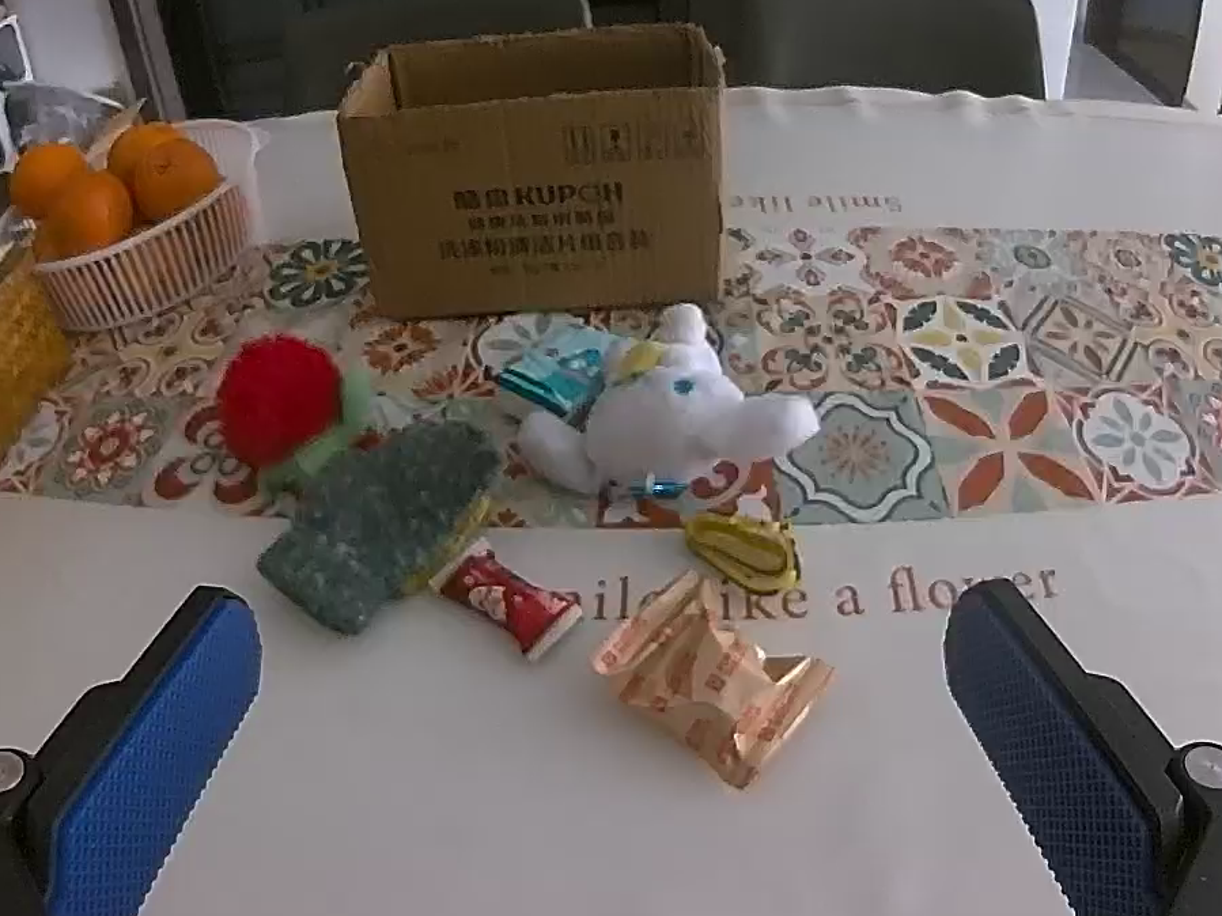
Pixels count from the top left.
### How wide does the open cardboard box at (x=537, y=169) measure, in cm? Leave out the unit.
23.2

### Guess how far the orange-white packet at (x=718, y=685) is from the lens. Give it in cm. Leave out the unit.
31.2

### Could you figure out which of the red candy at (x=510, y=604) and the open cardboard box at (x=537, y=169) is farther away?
open cardboard box

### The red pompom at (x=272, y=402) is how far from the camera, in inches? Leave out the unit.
16.8

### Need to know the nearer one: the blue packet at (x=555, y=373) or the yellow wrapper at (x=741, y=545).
yellow wrapper

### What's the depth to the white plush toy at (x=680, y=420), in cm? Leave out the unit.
39.5

